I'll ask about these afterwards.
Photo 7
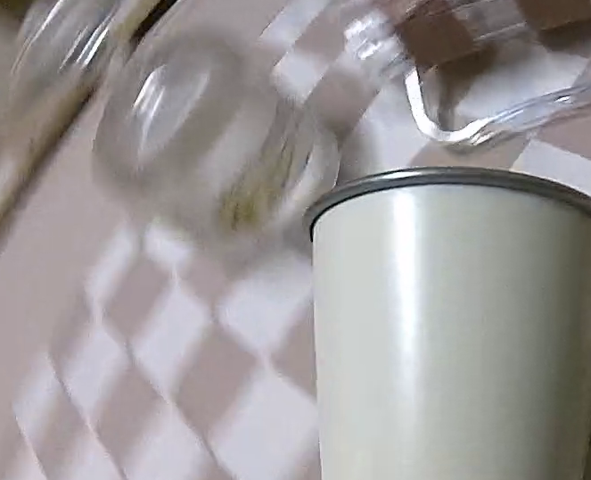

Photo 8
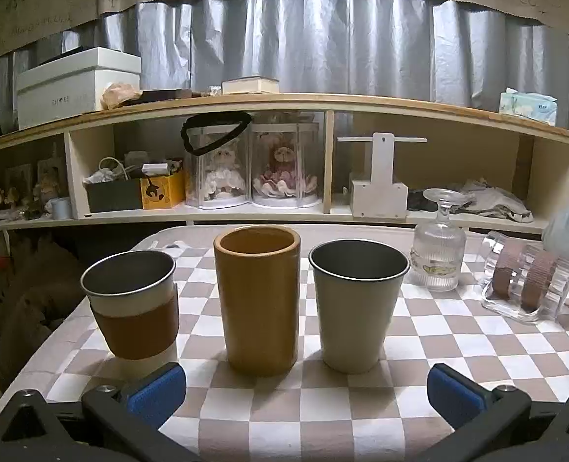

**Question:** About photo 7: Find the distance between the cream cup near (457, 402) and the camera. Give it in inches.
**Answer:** 4.5 inches

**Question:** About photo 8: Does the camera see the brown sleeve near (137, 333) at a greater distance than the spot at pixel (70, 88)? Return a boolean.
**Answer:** false

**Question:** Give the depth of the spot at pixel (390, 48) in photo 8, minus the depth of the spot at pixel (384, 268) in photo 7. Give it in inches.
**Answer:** 34.8 inches

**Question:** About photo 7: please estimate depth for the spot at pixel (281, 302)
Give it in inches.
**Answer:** 10.2 inches

